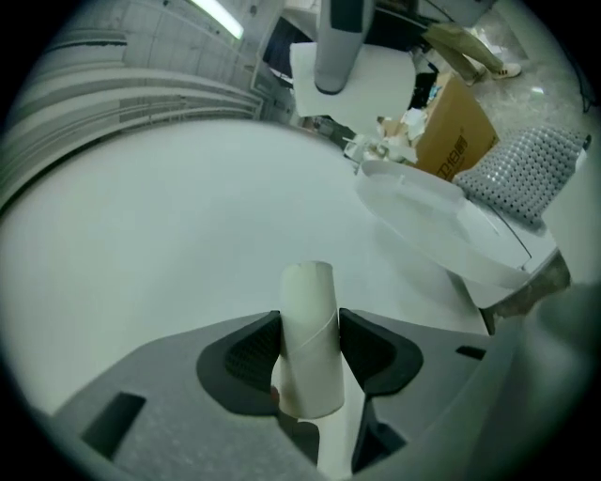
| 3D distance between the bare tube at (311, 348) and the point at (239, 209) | 31 centimeters |
